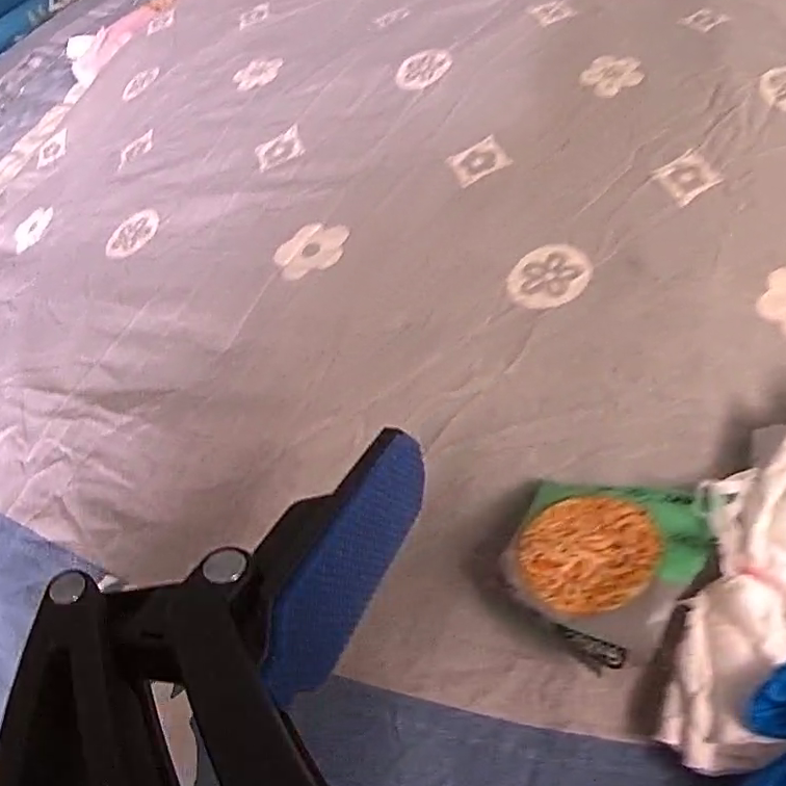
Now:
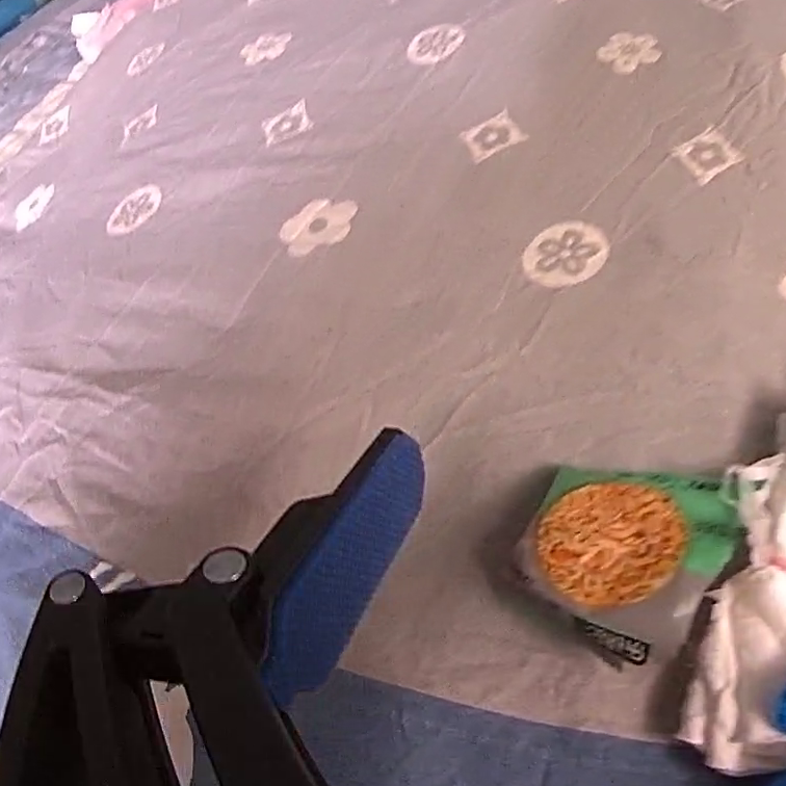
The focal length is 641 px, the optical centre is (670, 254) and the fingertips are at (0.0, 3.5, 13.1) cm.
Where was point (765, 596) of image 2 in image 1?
[737, 604]
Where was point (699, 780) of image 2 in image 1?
[677, 779]
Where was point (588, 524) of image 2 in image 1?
[568, 536]
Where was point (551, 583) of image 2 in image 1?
[533, 592]
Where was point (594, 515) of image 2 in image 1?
[573, 527]
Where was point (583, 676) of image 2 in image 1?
[566, 680]
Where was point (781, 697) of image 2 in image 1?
[751, 699]
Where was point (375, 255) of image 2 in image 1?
[367, 278]
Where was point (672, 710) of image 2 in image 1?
[651, 712]
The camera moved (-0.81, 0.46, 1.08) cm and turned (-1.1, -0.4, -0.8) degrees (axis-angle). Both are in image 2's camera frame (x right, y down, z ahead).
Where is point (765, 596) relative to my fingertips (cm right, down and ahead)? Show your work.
In image 1: (737, 604)
Lens distortion: too large to triangulate
Estimated depth ≈ 18.8 cm
Right of the camera ≈ 3.2 cm
Down from the camera ≈ 11.3 cm
Offset = (right, down, depth) - fingertips = (3.2, 11.3, 18.8) - (0.0, 3.5, 13.1) = (3.2, 7.8, 5.7) cm
If I closed now, would that point be between the fingertips? no
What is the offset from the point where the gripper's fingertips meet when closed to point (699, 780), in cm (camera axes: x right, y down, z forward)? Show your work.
In image 1: (677, 779)
Lens distortion: too large to triangulate
Estimated depth ≈ 15.4 cm
Right of the camera ≈ 0.9 cm
Down from the camera ≈ 16.9 cm
Offset = (right, down, depth) - fingertips = (0.9, 16.9, 15.4) - (0.0, 3.5, 13.1) = (0.9, 13.4, 2.3) cm
If I closed now, would that point be between the fingertips? no
